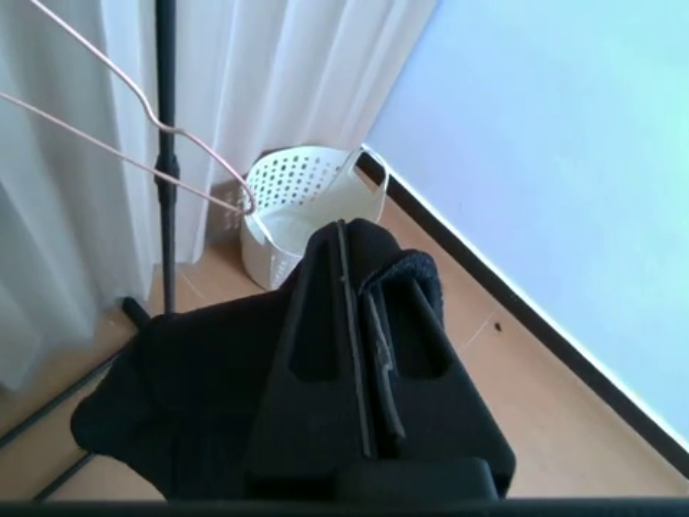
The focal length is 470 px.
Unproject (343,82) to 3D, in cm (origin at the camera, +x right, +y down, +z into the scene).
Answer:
(-0.4, -49.7, 132.9)

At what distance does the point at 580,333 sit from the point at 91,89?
1585 millimetres

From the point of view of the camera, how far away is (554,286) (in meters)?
1.59

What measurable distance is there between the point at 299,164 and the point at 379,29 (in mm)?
459

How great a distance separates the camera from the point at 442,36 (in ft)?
4.57

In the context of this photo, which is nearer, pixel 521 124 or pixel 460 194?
pixel 521 124

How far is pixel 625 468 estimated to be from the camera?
154.2cm

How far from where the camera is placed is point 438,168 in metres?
1.65

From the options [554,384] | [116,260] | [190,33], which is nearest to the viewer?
[190,33]

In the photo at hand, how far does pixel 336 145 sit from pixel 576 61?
0.75m

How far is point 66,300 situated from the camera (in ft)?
3.32

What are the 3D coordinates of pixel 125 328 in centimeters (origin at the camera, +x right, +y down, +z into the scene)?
(-63.2, 20.0, 131.2)

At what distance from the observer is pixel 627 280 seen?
1.42m

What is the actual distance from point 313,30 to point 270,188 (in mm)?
576

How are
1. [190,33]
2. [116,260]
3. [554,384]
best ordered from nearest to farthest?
[190,33], [116,260], [554,384]

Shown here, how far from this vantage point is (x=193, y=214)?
1230mm

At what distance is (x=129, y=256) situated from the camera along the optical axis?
111.0 centimetres

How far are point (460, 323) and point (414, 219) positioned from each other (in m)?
0.44

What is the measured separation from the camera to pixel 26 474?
1064mm

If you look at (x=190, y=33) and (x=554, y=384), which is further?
(x=554, y=384)

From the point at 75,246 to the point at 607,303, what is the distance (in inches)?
59.00

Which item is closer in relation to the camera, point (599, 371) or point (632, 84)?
point (632, 84)

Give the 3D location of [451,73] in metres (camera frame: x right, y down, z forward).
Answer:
(0.319, -0.556, 1.437)
